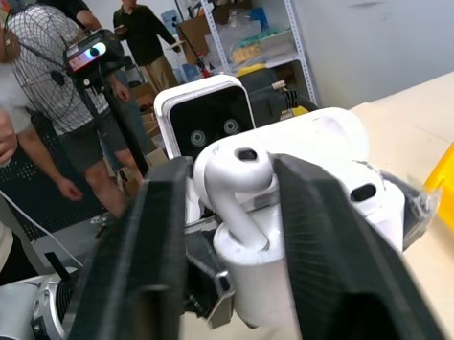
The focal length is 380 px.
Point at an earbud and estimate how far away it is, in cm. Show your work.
Pixel: (234, 169)
Opposite edges: (234, 236), (241, 148)
Apparent size = √((241 − 234)² + (236 − 148)²) = 88 px
Physical size ≈ 2.3 cm
Depth = focal length × physical size / apparent size = 380 × 2.3 / 88 = 9.9 cm
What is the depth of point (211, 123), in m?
0.193
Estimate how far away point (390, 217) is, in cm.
9.6
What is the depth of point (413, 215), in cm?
10.5
